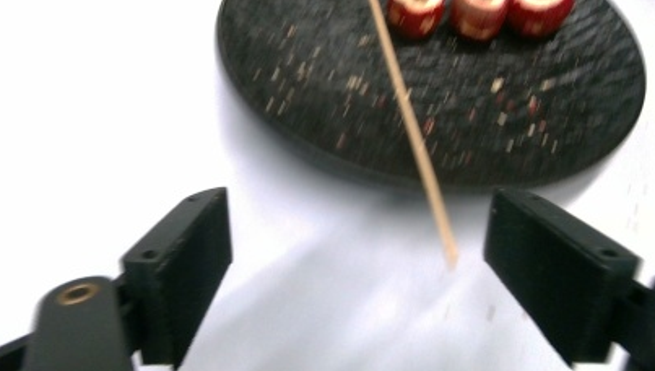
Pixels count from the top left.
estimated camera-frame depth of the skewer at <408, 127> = 15.7 centimetres.
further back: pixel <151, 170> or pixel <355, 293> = Pixel <151, 170>.
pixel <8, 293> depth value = 12.6 centimetres.
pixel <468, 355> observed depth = 12.4 centimetres.
